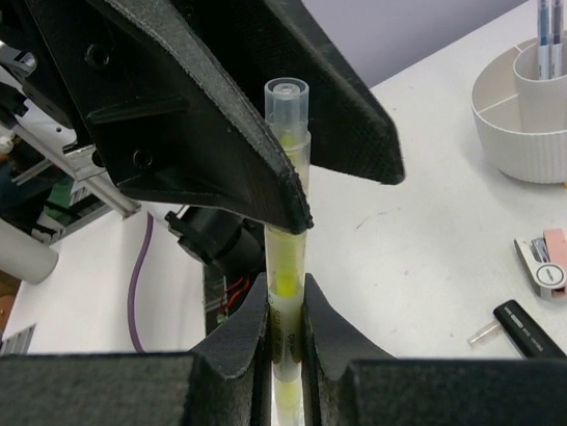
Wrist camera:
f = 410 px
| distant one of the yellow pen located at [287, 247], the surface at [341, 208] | the surface at [341, 208] |
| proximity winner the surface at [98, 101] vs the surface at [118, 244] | the surface at [98, 101] |
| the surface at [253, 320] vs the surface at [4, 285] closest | the surface at [253, 320] |
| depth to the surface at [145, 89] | 10.9 centimeters |
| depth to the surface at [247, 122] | 8.3 centimeters |
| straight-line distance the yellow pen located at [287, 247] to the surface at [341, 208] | 46.6 centimeters |
